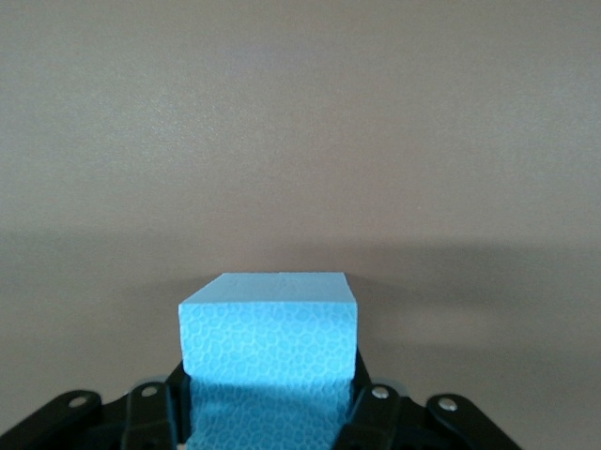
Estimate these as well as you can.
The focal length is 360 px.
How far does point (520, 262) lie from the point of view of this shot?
17.5 cm
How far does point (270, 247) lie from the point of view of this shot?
17.9 cm
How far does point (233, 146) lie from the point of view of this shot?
17.5 cm
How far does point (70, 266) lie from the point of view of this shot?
18.5 cm
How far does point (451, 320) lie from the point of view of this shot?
17.9 cm
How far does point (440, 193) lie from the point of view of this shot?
17.3 cm
